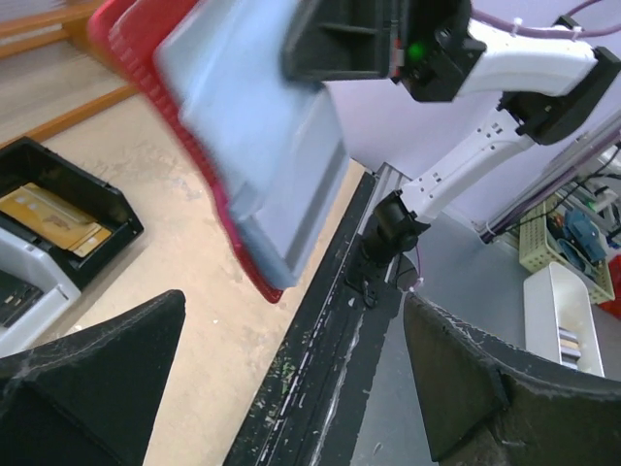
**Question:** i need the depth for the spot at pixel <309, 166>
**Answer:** about 7.6 in

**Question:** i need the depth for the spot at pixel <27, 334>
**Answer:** about 15.6 in

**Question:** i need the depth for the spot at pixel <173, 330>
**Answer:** about 5.3 in

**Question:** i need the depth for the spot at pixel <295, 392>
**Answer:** about 20.3 in

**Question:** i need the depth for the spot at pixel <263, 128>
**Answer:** about 6.0 in

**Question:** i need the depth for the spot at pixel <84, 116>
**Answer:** about 24.7 in

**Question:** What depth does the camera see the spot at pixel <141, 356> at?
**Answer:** about 4.3 in

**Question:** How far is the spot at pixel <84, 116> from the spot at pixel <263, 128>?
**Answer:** about 24.5 in

